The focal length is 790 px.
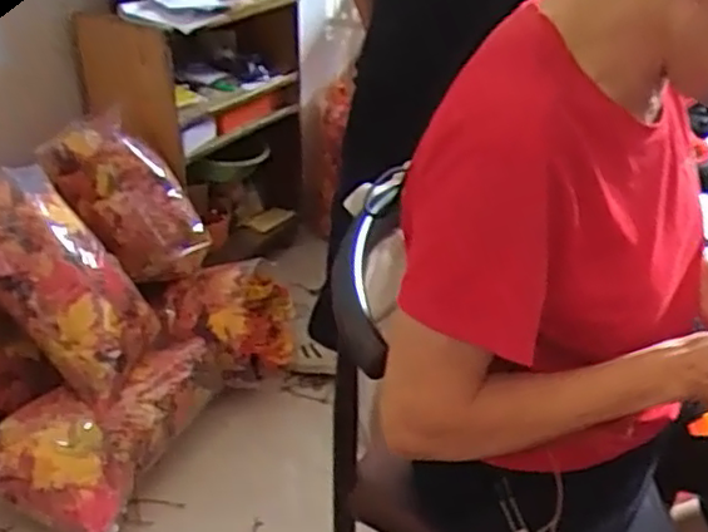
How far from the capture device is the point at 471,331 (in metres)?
0.637

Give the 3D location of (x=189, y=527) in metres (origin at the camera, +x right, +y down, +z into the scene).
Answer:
(-0.316, 0.502, 1.510)

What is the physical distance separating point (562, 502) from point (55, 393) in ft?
3.696

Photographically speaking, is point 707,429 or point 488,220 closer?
point 488,220

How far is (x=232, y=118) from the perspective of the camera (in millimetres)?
2141

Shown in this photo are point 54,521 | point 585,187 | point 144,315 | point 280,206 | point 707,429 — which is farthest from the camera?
point 280,206

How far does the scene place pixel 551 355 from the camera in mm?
750

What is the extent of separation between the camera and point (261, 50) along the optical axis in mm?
2174

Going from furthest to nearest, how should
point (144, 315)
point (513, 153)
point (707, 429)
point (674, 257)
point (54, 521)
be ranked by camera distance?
point (144, 315), point (54, 521), point (707, 429), point (674, 257), point (513, 153)

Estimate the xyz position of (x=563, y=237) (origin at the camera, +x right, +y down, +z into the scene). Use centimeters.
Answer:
(17.9, -2.4, 68.1)

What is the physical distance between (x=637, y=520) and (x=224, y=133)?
64.19 inches

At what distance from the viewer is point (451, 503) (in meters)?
0.892

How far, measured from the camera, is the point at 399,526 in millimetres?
974

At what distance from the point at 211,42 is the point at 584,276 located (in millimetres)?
1621

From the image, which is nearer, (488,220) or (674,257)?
(488,220)

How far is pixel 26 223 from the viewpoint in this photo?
153.4cm

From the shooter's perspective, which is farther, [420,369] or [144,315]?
[144,315]

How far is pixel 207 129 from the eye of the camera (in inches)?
82.23

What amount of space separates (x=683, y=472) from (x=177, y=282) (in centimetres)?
121.2

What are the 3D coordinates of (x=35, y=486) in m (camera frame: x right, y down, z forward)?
(-0.585, 0.404, 1.436)

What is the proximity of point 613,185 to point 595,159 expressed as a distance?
0.033 metres

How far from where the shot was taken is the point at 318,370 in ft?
6.162

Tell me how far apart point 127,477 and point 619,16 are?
1.225m
